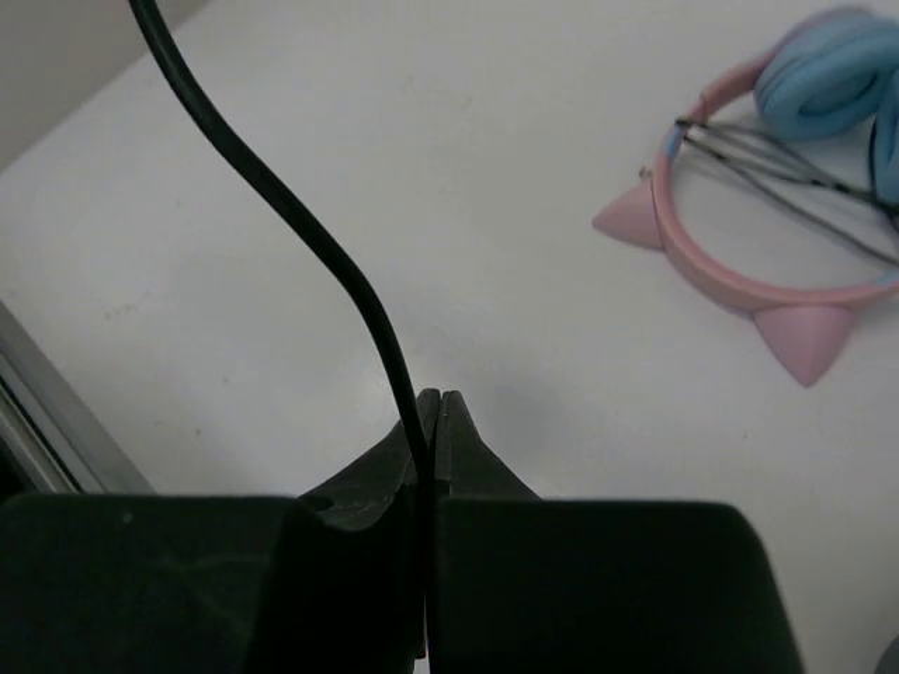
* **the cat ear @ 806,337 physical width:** 4.1 cm.
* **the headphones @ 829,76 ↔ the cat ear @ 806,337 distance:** 16.2 cm.
